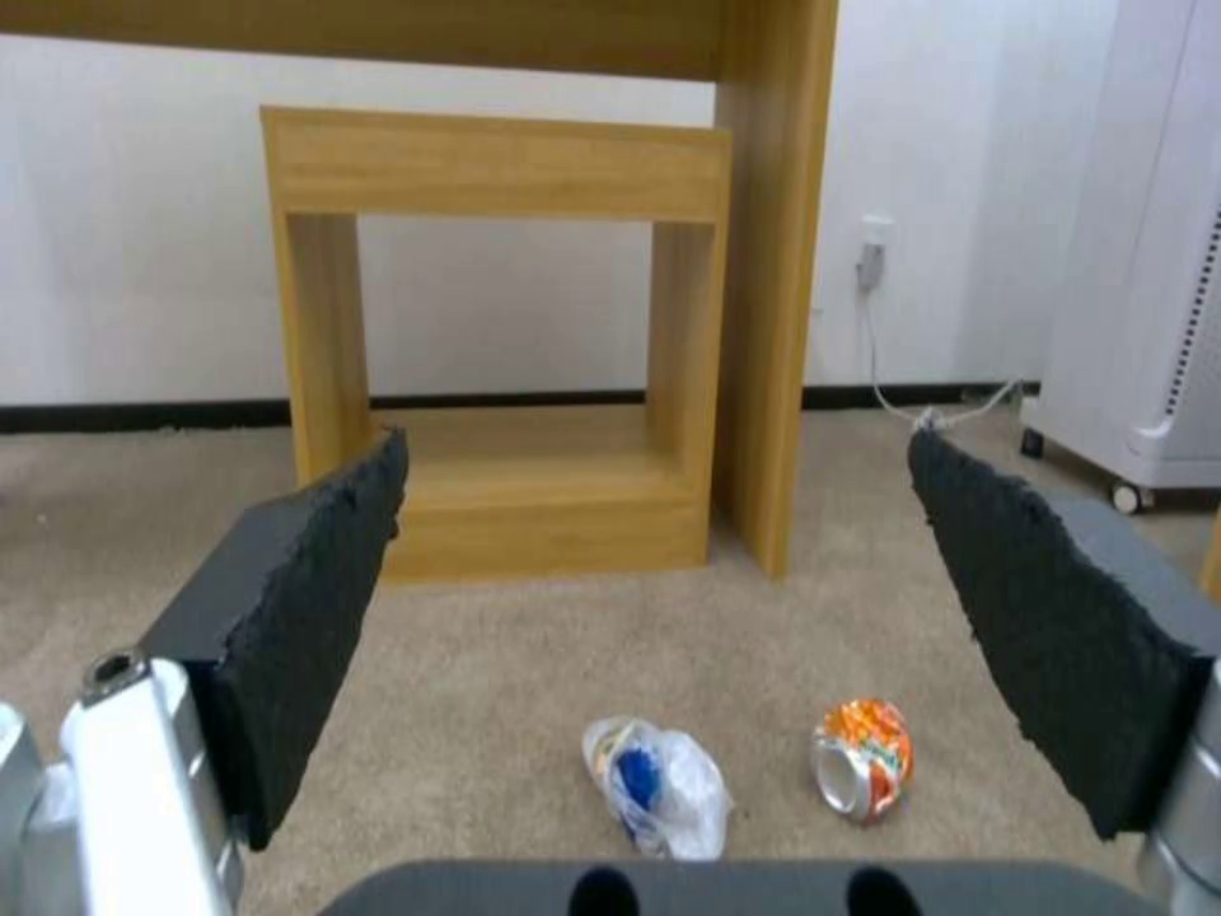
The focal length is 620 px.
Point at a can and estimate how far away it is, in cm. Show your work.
Pixel: (862, 742)
Edge pixels: (815, 776), (911, 744)
Apparent span = √((911 - 815)² + (776 - 744)²) = 101 px
Actual span ≈ 9.6 cm
Distance = focal length × actual span / apparent span = 620 × 9.6 / 101 = 58.9 cm
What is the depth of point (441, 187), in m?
0.759
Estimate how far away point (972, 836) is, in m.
0.553
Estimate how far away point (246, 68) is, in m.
1.207
